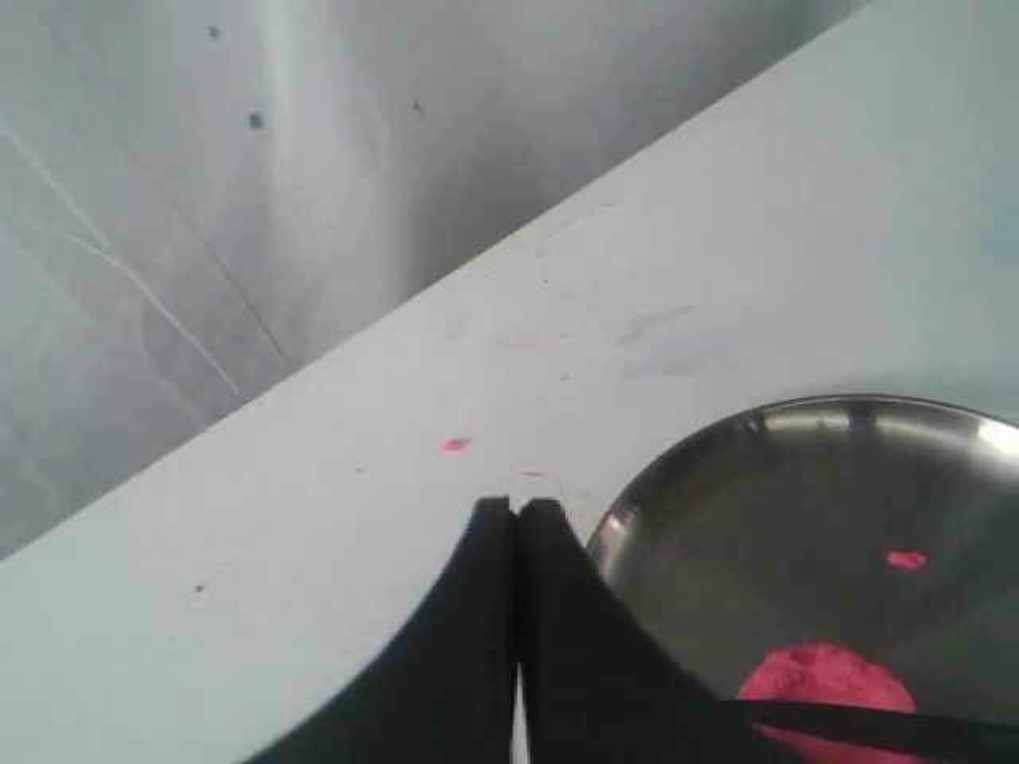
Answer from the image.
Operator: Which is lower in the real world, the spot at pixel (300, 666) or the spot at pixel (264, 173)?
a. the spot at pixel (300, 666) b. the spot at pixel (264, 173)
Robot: a
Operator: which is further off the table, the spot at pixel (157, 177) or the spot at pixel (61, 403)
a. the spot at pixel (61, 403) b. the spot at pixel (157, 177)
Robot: b
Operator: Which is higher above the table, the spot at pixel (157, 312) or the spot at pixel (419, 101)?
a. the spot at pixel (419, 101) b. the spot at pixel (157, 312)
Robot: a
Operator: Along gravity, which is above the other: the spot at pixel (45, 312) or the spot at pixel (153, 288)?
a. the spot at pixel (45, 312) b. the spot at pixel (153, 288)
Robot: a
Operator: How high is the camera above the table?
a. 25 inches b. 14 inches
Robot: b
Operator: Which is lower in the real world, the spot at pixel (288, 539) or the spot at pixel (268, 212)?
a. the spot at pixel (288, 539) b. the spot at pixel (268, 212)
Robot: a
